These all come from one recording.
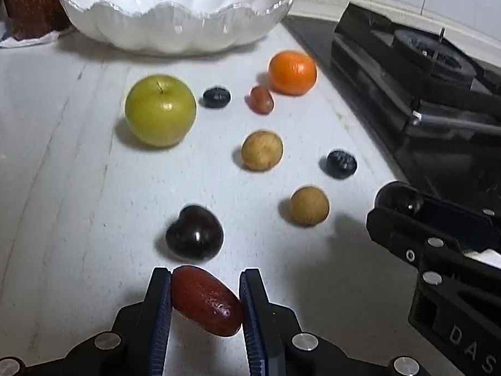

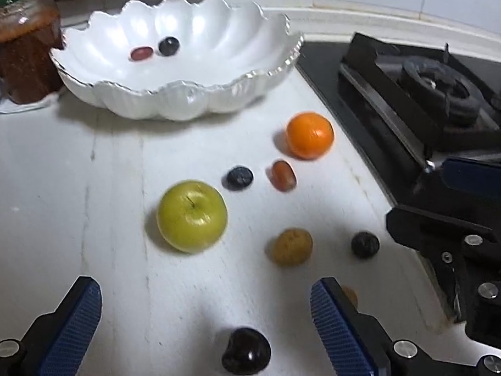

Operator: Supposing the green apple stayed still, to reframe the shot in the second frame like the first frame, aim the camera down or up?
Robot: Down.
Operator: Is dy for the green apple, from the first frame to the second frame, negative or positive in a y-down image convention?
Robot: Positive.
